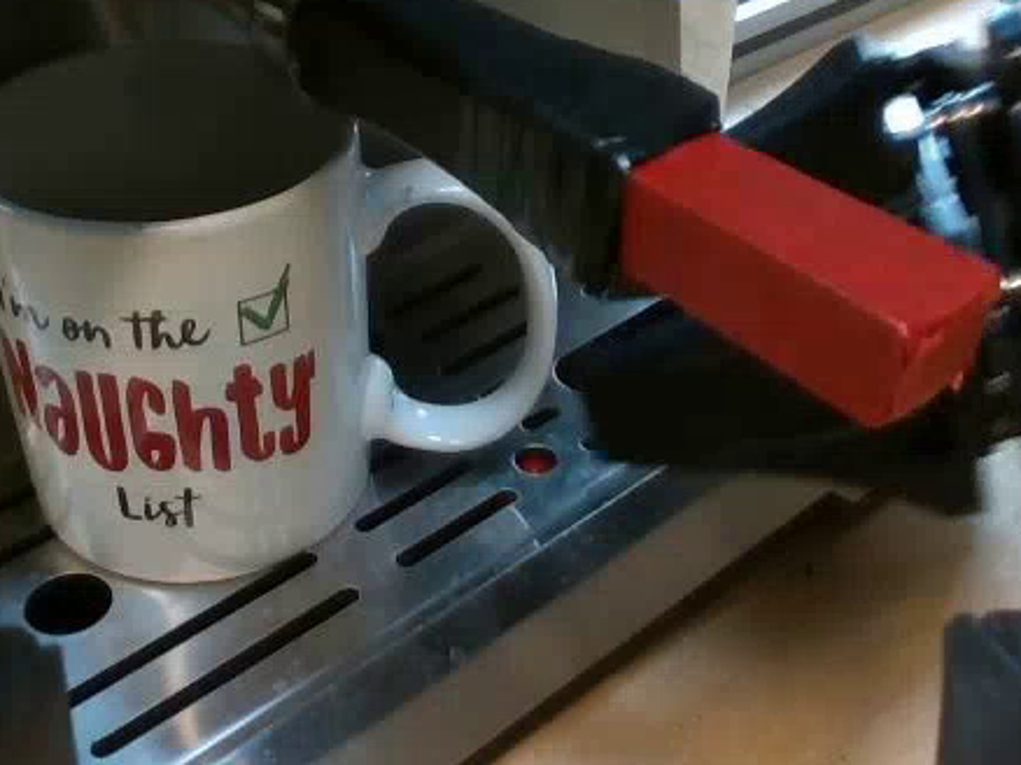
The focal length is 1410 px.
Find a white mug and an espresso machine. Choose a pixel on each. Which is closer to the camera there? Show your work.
White mug: pixel (175, 222), depth ≈ 26.1 cm
Espresso machine: pixel (264, 719), depth ≈ 28.8 cm
Comparison: 26.1 < 28.8
Answer: white mug
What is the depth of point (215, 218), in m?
0.262
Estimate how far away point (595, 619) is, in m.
0.337
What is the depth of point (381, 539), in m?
0.328
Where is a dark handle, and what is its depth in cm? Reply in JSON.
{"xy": [534, 117], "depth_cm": 19.3}
